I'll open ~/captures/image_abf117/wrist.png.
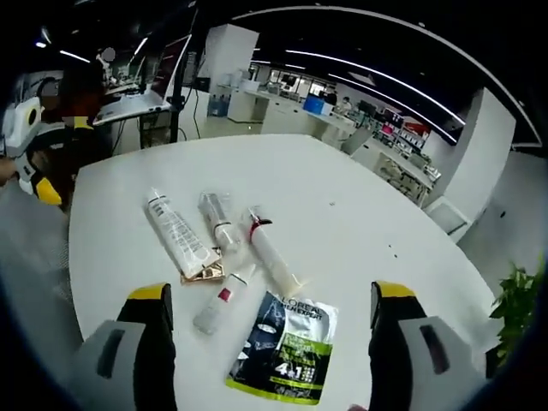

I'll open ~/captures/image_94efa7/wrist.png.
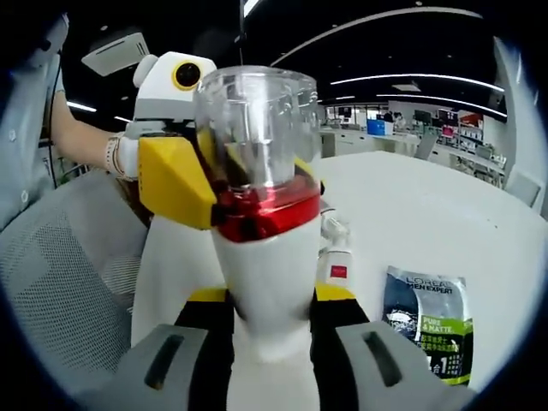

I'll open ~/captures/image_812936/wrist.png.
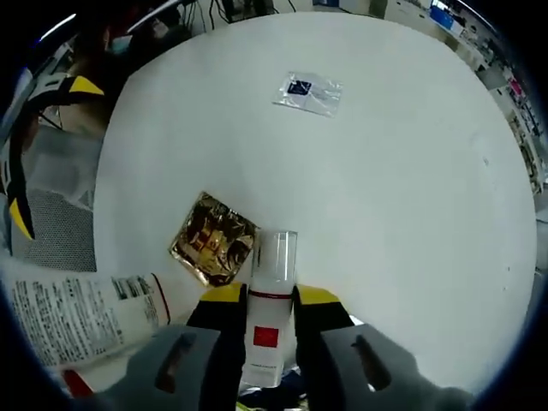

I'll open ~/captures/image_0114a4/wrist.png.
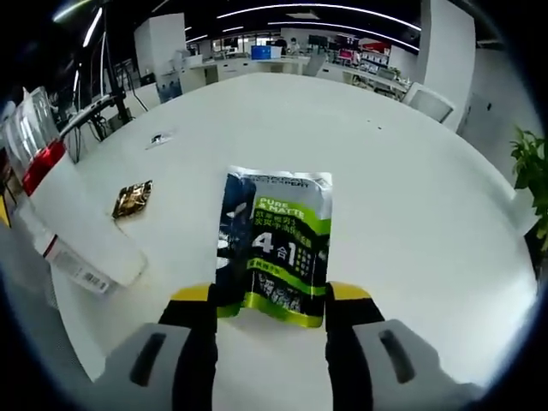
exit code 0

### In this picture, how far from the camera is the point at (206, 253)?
~0.137 m

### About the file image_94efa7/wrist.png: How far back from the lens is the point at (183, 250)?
~0.240 m

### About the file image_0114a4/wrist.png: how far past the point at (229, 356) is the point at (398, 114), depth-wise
~0.344 m

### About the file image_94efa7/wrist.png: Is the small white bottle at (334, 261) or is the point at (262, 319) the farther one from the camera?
the small white bottle at (334, 261)

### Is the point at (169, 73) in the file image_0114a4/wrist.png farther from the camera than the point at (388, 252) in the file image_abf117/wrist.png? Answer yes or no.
yes

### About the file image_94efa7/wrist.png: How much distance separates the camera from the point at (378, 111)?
~4.419 m

